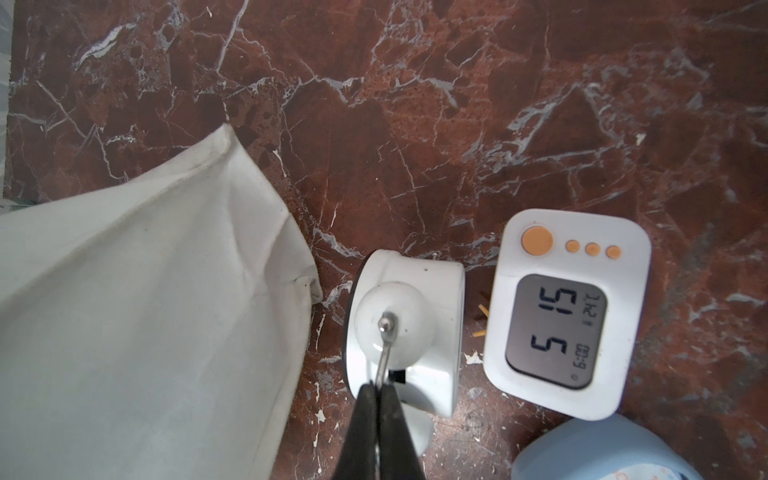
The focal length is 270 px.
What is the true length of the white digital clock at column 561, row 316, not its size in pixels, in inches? 3.9 in.
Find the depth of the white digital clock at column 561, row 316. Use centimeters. 14.7 cm.
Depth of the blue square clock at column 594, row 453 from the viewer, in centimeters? 14.3 cm.
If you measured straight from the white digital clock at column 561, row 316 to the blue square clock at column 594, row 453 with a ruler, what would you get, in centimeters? 6.8 cm.
